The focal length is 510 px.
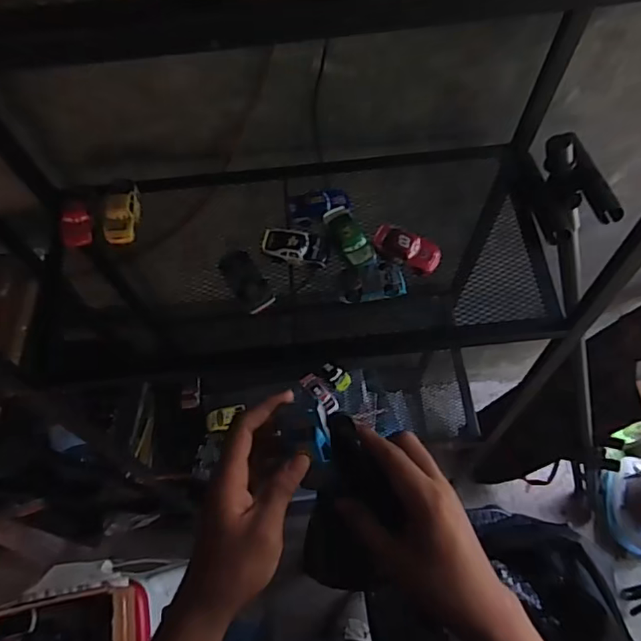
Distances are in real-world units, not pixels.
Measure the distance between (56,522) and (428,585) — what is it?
1124 mm

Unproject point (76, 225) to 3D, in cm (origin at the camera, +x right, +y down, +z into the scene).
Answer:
(-26.9, -10.5, 57.0)

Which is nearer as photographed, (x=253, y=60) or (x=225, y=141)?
(x=253, y=60)

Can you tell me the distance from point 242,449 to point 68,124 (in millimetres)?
430

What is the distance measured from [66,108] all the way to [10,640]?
0.841m

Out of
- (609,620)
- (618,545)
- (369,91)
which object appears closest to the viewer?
(369,91)

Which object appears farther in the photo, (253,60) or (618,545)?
(618,545)

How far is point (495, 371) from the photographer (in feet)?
4.610

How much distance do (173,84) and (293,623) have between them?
1.122 metres

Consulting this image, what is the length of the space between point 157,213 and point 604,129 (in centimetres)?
58.0

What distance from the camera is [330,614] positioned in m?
1.180

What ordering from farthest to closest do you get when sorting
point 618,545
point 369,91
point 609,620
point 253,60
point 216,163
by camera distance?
point 618,545 → point 609,620 → point 216,163 → point 369,91 → point 253,60

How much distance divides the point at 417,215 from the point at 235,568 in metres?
0.588

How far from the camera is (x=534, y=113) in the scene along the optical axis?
55.4 cm

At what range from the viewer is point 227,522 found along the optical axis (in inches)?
13.18

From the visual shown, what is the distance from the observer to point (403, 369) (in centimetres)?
129.4

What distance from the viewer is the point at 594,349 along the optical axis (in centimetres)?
111.5

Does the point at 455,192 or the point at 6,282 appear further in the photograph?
the point at 455,192

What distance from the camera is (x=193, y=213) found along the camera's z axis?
0.720 m

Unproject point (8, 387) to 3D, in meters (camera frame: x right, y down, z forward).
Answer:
(-0.358, 0.077, 0.592)

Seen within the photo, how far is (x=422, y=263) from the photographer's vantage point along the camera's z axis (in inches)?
21.28

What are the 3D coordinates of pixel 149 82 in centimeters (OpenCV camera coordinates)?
(-17.5, -24.4, 52.8)

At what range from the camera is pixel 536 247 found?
55.0cm
